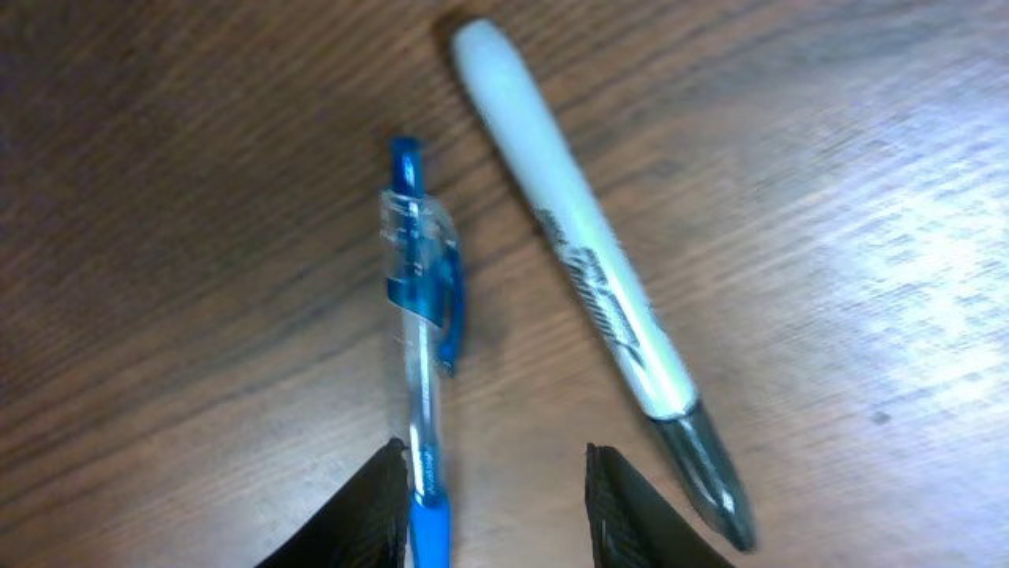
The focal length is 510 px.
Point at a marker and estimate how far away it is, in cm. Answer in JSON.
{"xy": [498, 81], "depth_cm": 8.9}
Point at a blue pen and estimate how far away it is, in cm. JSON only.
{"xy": [418, 231], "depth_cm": 10.4}
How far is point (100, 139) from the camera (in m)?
0.113
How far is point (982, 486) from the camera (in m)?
0.122
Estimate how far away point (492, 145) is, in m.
0.103
